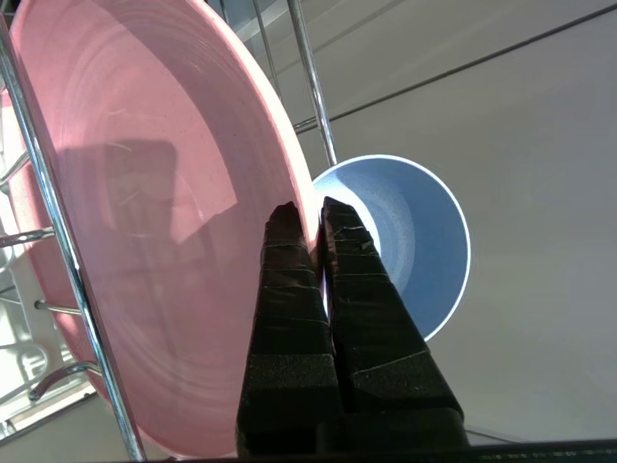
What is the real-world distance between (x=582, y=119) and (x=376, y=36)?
0.566 ft

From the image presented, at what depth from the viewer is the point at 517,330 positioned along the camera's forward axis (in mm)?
345

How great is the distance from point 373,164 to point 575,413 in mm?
259

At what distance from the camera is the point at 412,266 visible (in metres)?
0.276

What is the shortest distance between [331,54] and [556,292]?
27.8 cm

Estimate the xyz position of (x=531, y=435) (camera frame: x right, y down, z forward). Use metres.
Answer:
(0.188, 0.172, 0.362)

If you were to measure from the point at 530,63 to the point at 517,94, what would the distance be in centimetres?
2.1

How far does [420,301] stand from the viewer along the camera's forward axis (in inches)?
10.36

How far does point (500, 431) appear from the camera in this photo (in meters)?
0.382

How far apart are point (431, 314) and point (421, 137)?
17.0 centimetres

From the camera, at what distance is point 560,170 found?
295 millimetres

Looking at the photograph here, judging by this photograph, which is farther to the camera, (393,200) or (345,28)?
(345,28)

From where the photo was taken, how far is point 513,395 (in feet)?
1.193

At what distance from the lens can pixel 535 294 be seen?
32.8cm

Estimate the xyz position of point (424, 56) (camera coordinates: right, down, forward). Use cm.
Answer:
(9.1, -13.9, 34.0)

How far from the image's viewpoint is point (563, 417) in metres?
0.339

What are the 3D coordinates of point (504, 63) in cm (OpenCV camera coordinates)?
(13.6, -11.7, 30.1)

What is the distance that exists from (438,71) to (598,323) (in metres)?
0.217

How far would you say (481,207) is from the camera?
1.115ft

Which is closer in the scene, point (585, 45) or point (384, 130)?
point (585, 45)
